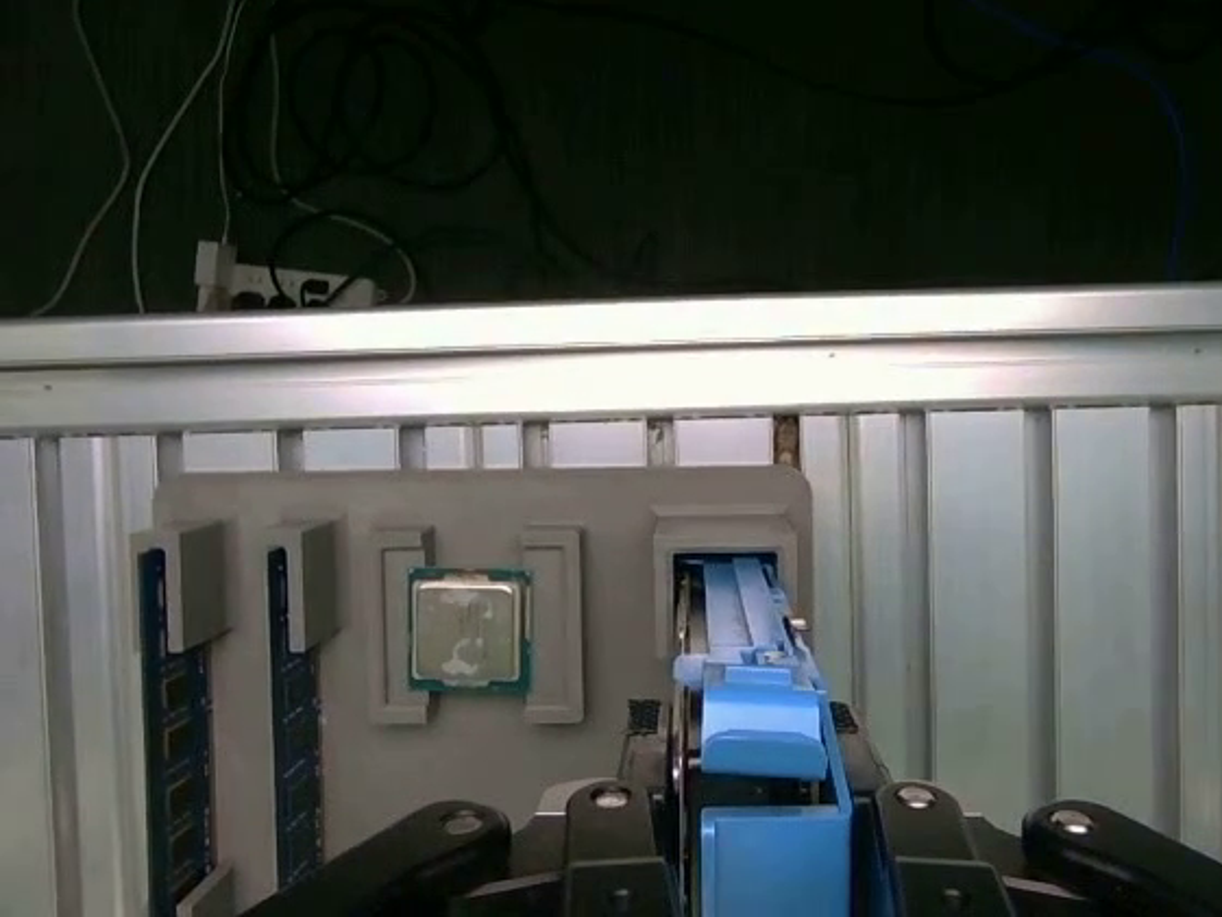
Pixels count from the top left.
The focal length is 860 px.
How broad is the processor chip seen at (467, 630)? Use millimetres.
36
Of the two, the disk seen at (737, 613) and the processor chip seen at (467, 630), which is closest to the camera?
disk
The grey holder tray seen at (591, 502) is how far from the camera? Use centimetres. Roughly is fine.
27
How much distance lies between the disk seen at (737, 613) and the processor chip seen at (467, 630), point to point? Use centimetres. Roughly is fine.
10
